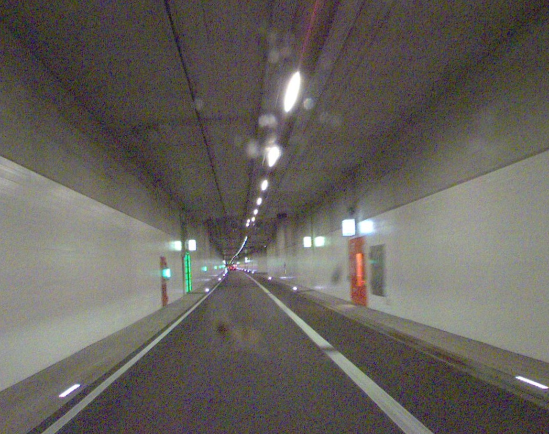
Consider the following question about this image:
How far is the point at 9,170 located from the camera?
22.3 feet

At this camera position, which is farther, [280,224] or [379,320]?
[280,224]

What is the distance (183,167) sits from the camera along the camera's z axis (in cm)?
1737

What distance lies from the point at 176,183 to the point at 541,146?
14896 mm

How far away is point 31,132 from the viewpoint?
763 cm

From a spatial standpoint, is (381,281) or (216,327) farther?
(381,281)

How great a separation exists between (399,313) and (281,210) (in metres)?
19.1

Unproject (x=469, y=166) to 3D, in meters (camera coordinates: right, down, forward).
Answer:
(3.61, -0.90, 10.01)

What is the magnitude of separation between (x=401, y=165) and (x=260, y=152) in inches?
157

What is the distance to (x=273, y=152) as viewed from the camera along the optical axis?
15940 mm

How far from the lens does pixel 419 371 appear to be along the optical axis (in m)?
7.27

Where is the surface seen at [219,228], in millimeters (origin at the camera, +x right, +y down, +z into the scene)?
(-6396, 1345, 56230)

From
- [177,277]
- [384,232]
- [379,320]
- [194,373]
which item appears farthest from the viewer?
[177,277]

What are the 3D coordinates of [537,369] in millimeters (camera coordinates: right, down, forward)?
(3547, 2073, 7051)

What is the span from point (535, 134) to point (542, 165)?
0.48 meters

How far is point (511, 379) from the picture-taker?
6.61 meters

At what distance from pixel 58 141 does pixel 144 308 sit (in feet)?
25.7

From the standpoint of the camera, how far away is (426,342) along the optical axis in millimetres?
9847

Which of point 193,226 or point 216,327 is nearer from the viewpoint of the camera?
point 216,327

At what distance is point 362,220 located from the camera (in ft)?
60.4

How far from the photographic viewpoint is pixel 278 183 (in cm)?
2188

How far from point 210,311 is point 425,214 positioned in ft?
28.3

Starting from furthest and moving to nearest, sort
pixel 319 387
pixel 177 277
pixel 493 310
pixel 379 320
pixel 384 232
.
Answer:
pixel 177 277
pixel 384 232
pixel 379 320
pixel 493 310
pixel 319 387
